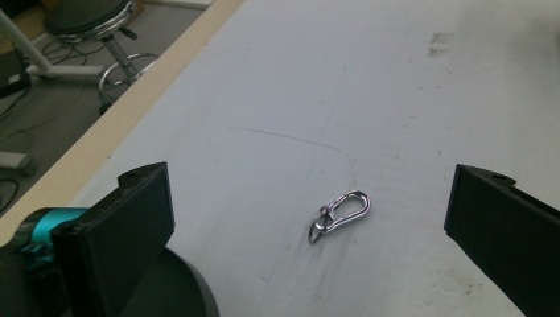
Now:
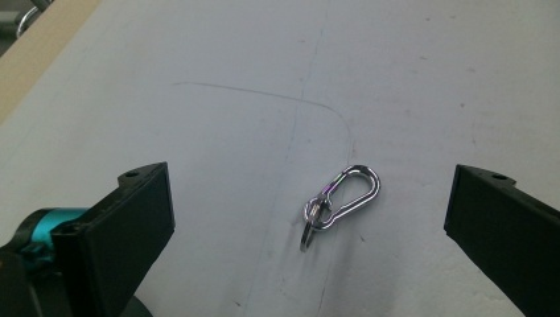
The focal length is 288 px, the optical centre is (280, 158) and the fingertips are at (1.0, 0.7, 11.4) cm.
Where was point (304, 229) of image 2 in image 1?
[313, 231]
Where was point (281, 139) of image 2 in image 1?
[302, 170]
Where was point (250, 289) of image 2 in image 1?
[272, 270]
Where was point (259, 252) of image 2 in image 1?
[280, 246]
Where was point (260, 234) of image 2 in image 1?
[282, 233]
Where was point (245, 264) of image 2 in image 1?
[270, 253]
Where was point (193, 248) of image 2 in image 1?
[234, 240]
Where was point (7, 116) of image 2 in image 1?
[116, 147]
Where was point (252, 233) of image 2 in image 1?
[277, 232]
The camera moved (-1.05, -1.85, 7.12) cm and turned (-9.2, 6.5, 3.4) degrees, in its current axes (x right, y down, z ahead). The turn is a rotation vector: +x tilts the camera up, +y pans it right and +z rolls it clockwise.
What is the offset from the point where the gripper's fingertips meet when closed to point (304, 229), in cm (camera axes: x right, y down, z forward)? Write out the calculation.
Same point in image 1: (313, 231)
Lens distortion: small
With the camera's turn undone = (313, 231) rotated by (9.2, -6.5, -3.4) degrees = (282, 182)
Disparity in y = 182 - 229 = -47 px
Pixels from centre = 182 - 158 = 24 px
Depth = (focal length · move down - pixels from centre · move ahead) / disparity = (288 · (-1.85) - 24 · 7.12) / (-47) = (-532.8 - 170.88) / (-47) = -703.68 / (-47) = 15.0 cm
Right of the camera = (x - centre x) · depth / focal length = (304 - 280) · 15.0 / 288 = 1.2 cm
Down from the camera = (y - centre y) · depth / focal length = (229 - 158) · 15.0 / 288 = 3.7 cm
From the fingertips = (right, down, depth) - fingertips = (1.2, 3.7, 15.0) - (1.0, 0.7, 11.4) = (0.2, 3.0, 3.6) cm
Is that point where the fingertips would close? no
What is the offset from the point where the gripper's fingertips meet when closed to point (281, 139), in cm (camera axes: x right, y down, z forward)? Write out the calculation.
Same point in image 1: (302, 170)
Lens distortion: small
With the camera's turn undone = (302, 170) rotated by (9.2, -6.5, -3.4) degrees = (269, 123)
Disparity in y = 123 - 139 = -16 px
Pixels from centre = 123 - 158 = -35 px
Depth = (focal length · move down - pixels from centre · move ahead) / disparity = (288 · (-1.85) - (-35) · 7.12) / (-16) = (-532.8 - (-249.2)) / (-16) = -283.6 / (-16) = 17.7 cm
Right of the camera = (x - centre x) · depth / focal length = (281 - 280) · 17.7 / 288 = 0.1 cm
Down from the camera = (y - centre y) · depth / focal length = (139 - 158) · 17.7 / 288 = -1.2 cm
From the fingertips = (right, down, depth) - fingertips = (0.1, -1.2, 17.7) - (1.0, 0.7, 11.4) = (-0.9, -1.9, 6.3) cm
Is that point where the fingertips would close? no
